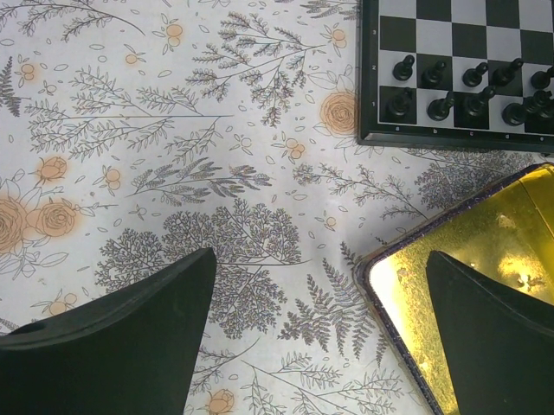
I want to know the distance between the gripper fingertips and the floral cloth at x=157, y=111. around 22.6 cm
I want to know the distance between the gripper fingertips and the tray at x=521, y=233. around 23.7 cm
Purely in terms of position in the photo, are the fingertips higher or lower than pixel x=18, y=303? higher
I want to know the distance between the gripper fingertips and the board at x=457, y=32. around 26.8 cm
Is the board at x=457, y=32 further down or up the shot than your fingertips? up
